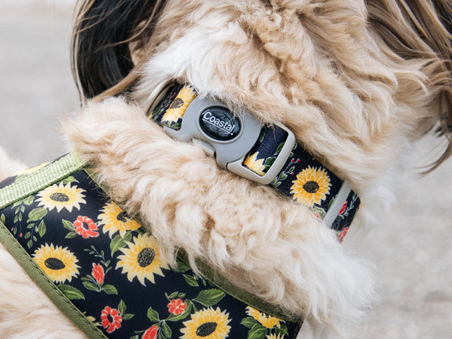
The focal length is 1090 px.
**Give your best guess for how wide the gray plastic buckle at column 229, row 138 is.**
3.2 cm

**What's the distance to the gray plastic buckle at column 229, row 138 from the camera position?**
60.1 cm

